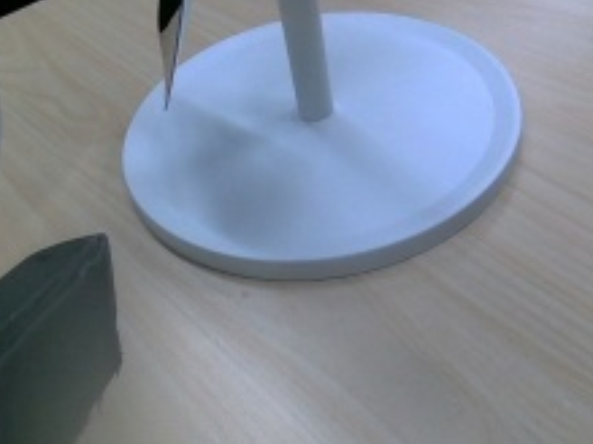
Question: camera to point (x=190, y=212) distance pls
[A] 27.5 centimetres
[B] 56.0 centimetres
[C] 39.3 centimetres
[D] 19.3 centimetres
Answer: A

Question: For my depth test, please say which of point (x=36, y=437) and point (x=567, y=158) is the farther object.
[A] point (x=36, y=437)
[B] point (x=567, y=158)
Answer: B

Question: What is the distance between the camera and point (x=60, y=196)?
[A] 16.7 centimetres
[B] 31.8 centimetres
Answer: B

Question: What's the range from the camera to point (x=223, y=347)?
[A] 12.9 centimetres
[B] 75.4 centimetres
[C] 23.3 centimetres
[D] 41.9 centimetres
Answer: C

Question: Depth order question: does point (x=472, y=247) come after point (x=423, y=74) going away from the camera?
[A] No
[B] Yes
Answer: A

